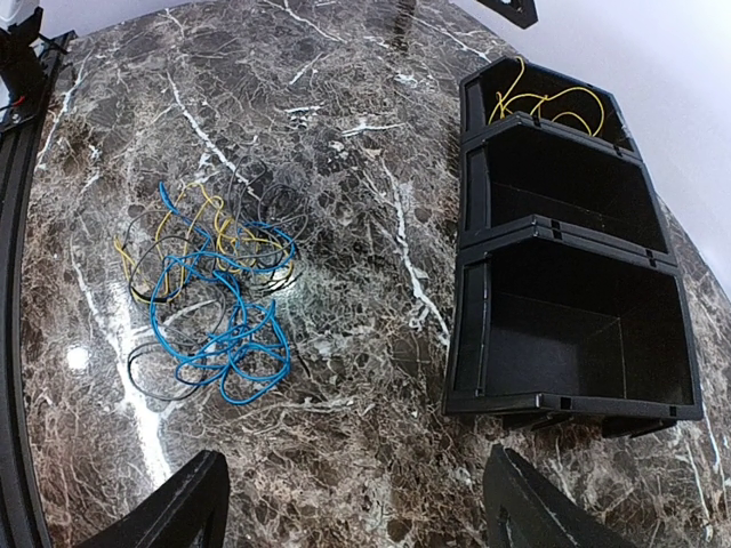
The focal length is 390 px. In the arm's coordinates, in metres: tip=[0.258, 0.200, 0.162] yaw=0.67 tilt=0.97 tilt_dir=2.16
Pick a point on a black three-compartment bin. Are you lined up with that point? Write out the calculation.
Black three-compartment bin: at (572, 320)
Spot straight below the gripper: (330, 477)
Offset right in the image ≈ 0.198 m
Offset up in the image ≈ 0.111 m
Image right, in the arm's axes = (cos(yaw), sin(yaw)) = (cos(0.67), sin(0.67)) = (0.784, 0.621)
Image up, in the arm's axes = (-sin(yaw), cos(yaw)) = (-0.621, 0.784)
Move = offset right * image right + offset up * image up = 0.198 * (0.784, 0.621) + 0.111 * (-0.621, 0.784) = (0.086, 0.210) m
Target = tip + move = (0.258, 0.200) + (0.086, 0.210) = (0.344, 0.410) m
Distance to move = sqrt(0.086^2 + 0.210^2) = 0.227 m
Lined up (within 0.02 m)? 0.227 >= 0.02, so no
